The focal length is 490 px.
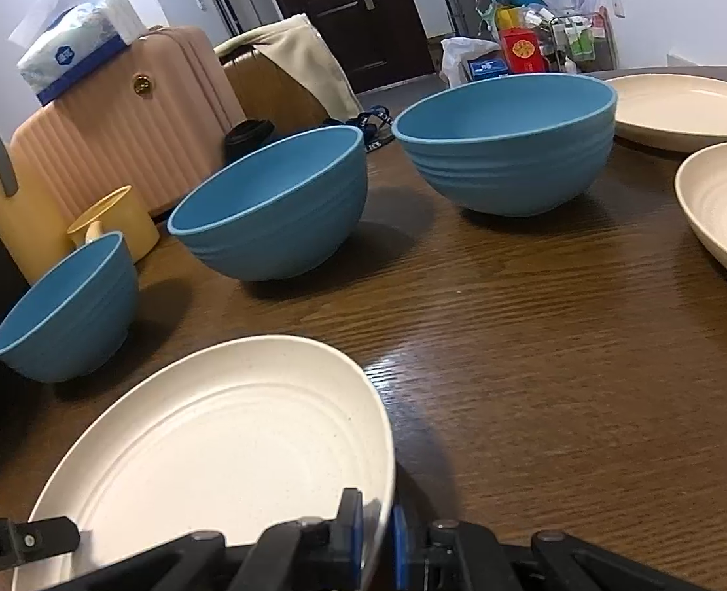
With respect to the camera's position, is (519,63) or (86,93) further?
(519,63)

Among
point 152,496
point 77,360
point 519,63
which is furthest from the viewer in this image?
point 519,63

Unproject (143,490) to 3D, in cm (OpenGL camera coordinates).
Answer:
(-10.3, -8.6, -19.5)

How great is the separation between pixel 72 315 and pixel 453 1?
3.06 metres

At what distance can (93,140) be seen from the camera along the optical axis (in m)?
0.55

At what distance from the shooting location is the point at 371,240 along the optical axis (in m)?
0.35

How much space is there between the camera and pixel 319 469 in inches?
6.74

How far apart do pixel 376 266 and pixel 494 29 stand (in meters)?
2.59

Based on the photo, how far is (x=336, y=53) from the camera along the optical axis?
14.685 ft

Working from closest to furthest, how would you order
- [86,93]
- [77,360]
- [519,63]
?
[77,360]
[86,93]
[519,63]

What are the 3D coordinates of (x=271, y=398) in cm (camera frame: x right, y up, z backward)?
(-4.1, -4.5, -20.9)

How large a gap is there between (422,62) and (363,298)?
15.768 feet

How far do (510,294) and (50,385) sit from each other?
15.63 inches

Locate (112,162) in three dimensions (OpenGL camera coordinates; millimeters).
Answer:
(-326, 188, -566)

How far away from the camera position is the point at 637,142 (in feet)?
1.12

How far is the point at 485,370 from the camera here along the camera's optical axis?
0.21m

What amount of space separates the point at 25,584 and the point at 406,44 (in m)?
5.00

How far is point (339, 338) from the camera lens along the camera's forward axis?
271mm

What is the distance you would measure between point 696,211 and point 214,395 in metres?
0.28

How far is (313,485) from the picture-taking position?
167 mm

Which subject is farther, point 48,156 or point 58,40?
point 48,156

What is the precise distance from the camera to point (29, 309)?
0.38 meters

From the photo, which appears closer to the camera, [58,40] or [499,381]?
[499,381]
